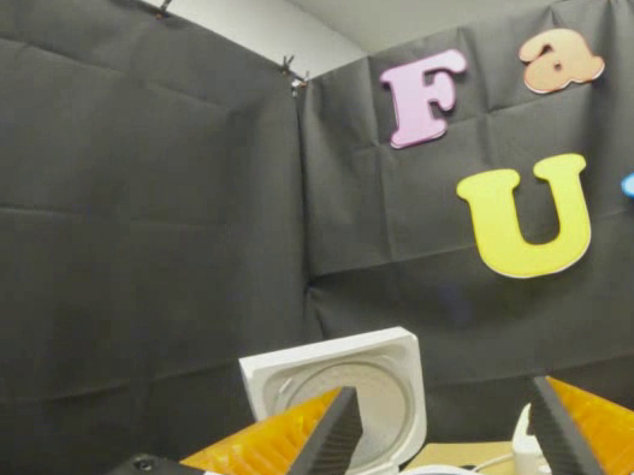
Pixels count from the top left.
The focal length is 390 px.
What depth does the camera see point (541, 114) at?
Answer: 900 mm
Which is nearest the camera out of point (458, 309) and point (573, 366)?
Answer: point (573, 366)
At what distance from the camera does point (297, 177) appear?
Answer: 1416 mm
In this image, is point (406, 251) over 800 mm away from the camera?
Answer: yes
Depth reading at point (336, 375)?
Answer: 499 mm
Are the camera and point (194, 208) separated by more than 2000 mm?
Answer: no
